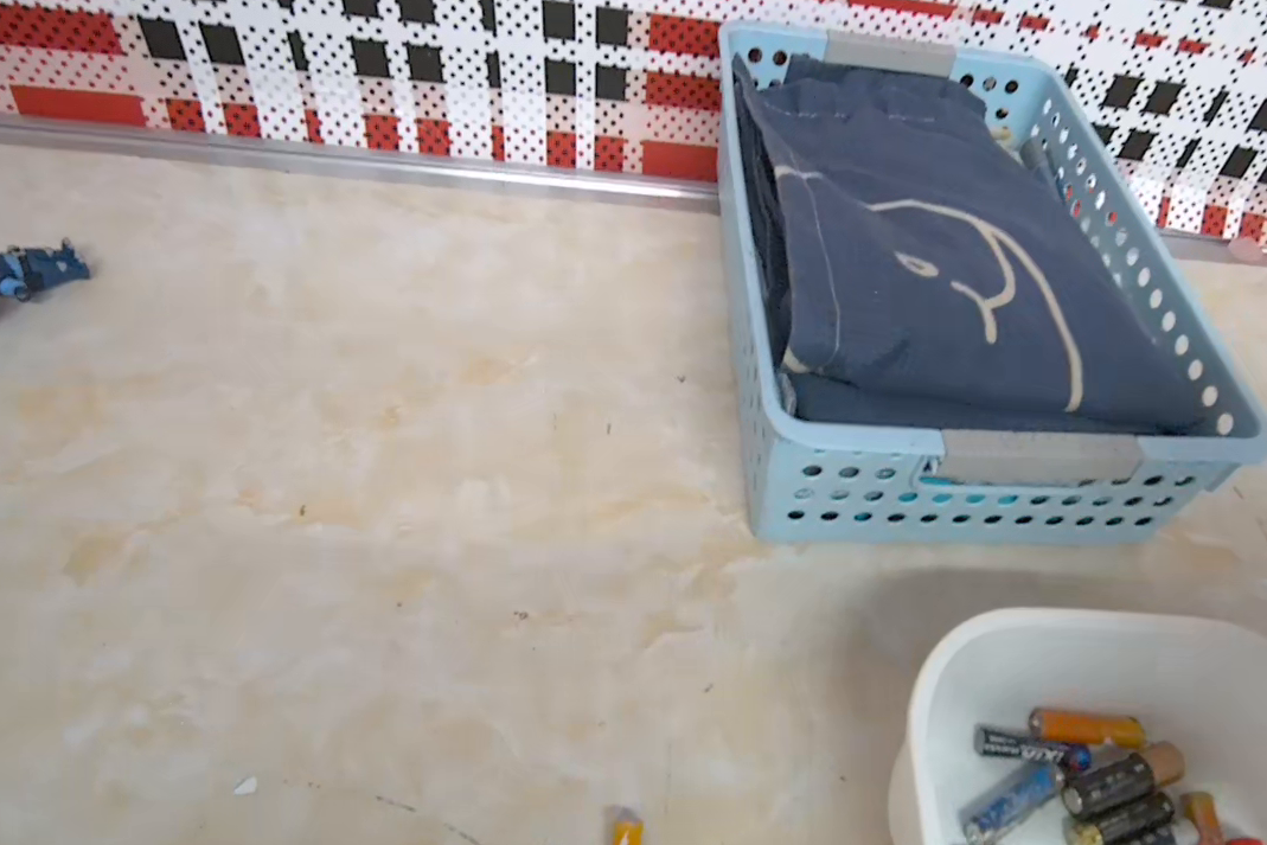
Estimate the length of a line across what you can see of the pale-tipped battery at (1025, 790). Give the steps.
True span: about 4.6 cm
Endpoints: (965, 838), (1059, 765)
Apparent span = sqrt((1059 - 965)^2 + (838 - 765)^2) = 119 px
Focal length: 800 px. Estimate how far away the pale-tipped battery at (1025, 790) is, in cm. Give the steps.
Depth = focal length * true span / apparent span = 800 * 4.6 / 119 = 30.9 cm
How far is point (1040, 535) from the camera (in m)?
0.363
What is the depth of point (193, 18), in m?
0.450
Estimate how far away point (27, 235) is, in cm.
39.1
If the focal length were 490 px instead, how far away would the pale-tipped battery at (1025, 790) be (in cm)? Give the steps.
Depth = focal length * true span / apparent span = 490 * 4.6 / 119 = 18.9 cm
